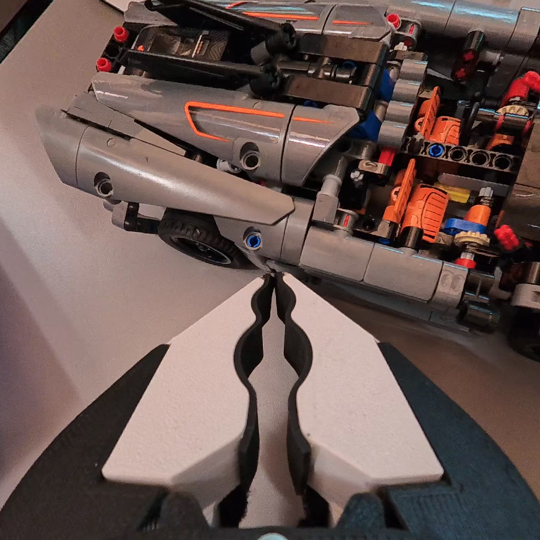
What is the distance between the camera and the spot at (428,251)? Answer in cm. It's 14.1 cm away.
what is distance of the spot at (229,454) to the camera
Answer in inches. Around 2.5 in.
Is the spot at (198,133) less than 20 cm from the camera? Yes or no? Yes.
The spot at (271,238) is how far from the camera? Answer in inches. Somewhere near 5.4 in.
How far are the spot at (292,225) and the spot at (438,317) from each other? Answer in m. 0.072 m
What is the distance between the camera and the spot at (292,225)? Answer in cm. About 13.3 cm.
